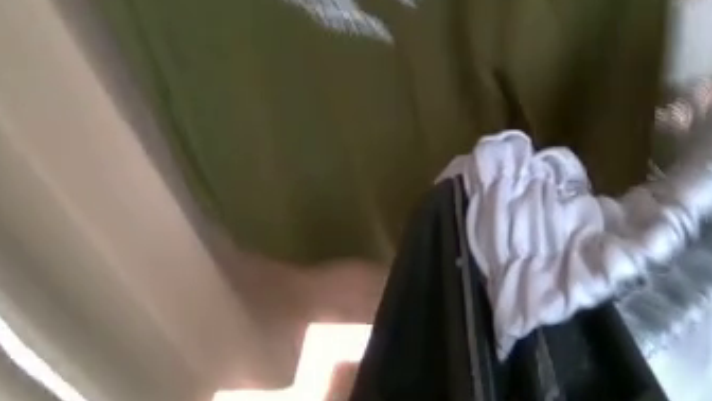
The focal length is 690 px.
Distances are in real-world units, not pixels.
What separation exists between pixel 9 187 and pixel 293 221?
0.883ft

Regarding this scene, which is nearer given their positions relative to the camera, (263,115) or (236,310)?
(263,115)

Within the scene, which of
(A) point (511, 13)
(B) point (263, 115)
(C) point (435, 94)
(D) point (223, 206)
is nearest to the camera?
(A) point (511, 13)

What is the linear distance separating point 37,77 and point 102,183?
131 mm

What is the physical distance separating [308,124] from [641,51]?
31.4 cm

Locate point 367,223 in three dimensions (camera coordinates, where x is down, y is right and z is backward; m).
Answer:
(0.025, 0.013, -0.717)

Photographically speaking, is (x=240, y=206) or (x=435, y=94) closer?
(x=435, y=94)

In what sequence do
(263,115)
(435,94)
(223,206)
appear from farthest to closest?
(223,206) → (263,115) → (435,94)

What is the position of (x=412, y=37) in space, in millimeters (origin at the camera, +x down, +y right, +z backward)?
(-117, 41, -505)

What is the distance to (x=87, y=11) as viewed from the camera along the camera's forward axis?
62.9 cm

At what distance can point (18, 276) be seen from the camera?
2.365ft

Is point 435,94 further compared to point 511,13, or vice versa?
point 435,94

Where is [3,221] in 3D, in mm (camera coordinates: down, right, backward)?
(21, -330, -687)

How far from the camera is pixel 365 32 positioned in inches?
20.77

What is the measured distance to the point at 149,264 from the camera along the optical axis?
819 mm

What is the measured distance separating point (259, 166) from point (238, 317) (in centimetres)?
30.0

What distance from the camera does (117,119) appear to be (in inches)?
27.51

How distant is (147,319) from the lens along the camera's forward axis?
86.5 cm

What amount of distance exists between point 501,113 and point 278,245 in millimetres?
388

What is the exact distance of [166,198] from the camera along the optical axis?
77.6cm

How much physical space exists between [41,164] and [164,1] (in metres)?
0.207

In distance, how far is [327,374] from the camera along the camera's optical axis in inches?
42.92

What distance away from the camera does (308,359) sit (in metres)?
1.084
